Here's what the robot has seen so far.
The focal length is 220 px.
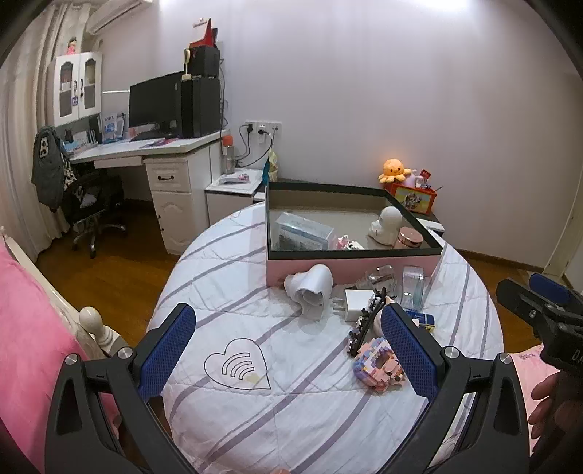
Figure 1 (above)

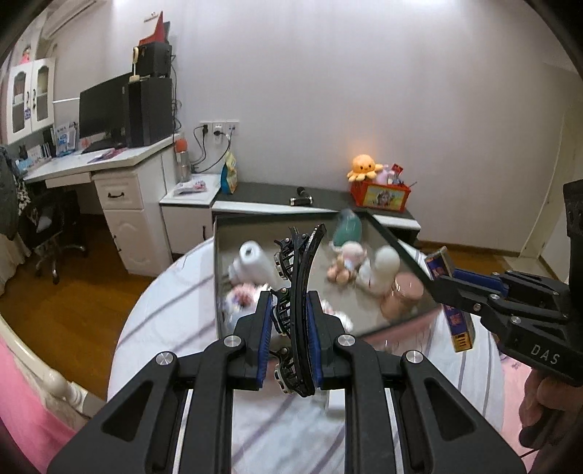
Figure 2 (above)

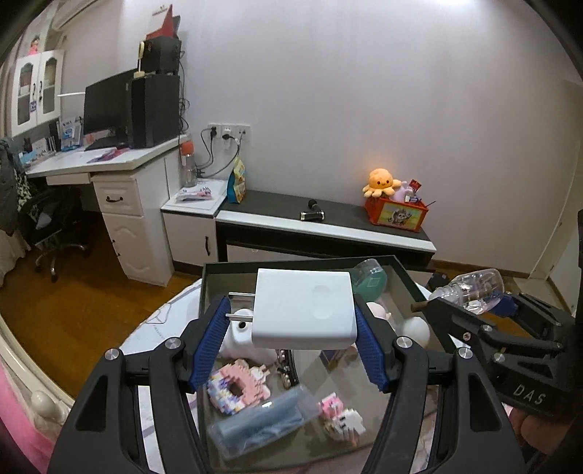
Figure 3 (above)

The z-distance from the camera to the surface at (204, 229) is 105.8 cm.
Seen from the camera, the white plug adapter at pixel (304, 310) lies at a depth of 10.0 cm.
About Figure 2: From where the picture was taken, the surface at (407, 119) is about 111.8 cm away.
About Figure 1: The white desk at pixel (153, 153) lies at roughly 98.9 cm from the camera.
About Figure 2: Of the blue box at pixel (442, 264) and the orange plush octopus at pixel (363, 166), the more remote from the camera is the orange plush octopus.
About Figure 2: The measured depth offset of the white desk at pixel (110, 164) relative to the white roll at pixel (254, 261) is 47.9 cm.
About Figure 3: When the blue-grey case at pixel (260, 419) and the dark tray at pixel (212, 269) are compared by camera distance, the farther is the dark tray.
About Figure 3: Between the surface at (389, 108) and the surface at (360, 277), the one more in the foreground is the surface at (360, 277).
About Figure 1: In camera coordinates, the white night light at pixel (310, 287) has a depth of 24.0 cm.
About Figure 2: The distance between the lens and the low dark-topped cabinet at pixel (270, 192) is 128.9 cm.
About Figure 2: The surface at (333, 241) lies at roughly 37.2 cm from the camera.
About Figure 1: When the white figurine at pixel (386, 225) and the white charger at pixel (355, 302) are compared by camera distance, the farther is the white figurine.
